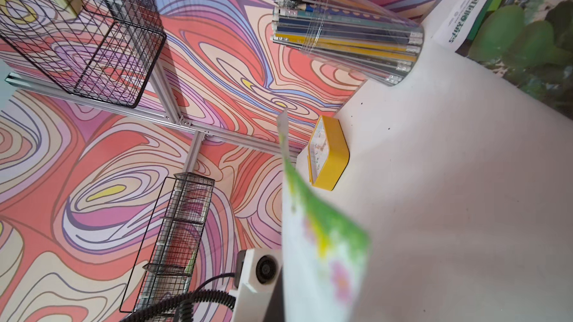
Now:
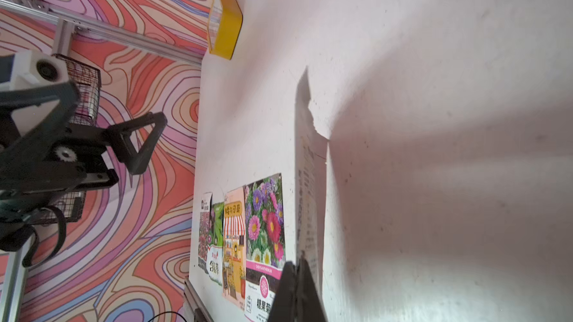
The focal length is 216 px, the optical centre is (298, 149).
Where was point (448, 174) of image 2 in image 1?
out of view
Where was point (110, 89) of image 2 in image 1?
[220, 185]
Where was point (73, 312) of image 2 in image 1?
out of view
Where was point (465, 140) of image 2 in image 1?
out of view
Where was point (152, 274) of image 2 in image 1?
out of view
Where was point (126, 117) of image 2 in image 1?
[228, 211]
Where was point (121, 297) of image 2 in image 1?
out of view
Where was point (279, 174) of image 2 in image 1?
out of view
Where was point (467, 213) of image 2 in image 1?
out of view
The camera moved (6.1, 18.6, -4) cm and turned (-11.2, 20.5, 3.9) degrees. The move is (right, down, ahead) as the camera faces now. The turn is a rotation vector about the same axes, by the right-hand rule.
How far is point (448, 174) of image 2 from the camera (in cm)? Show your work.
Match in image 1: out of view, so can't triangulate
Depth by eye ≈ 12.3 cm
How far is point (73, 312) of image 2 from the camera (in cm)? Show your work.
Match in image 1: out of view, so can't triangulate
Depth by eye ≈ 56.6 cm
